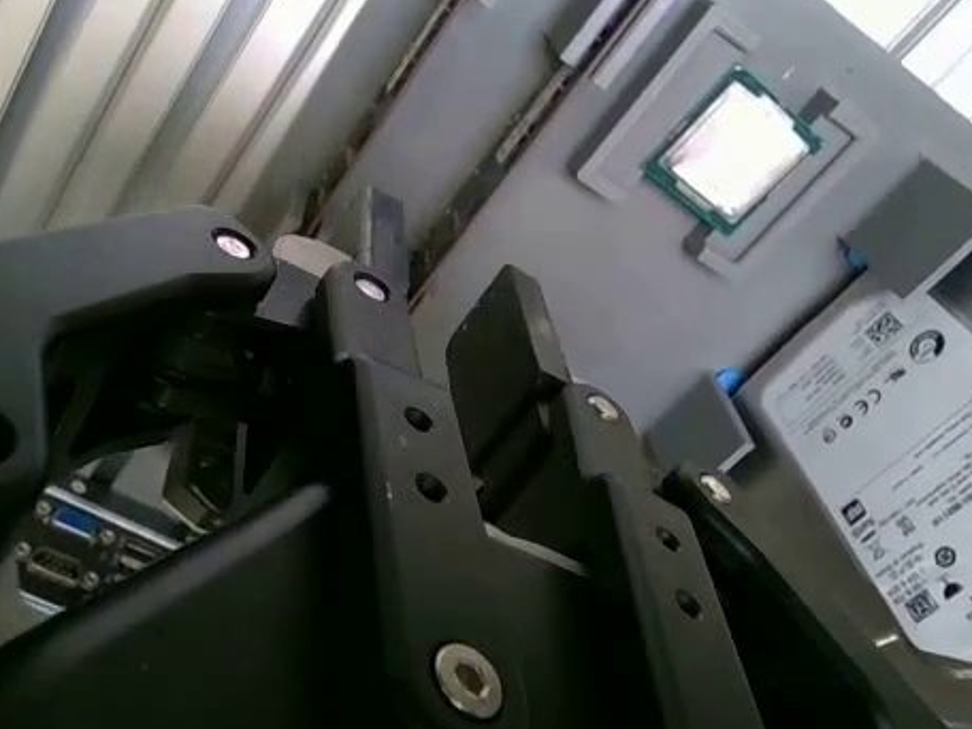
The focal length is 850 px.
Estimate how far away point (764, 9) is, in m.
0.23
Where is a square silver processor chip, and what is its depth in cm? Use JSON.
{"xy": [740, 148], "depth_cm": 23.5}
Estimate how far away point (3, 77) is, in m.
0.24
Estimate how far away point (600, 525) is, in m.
0.10
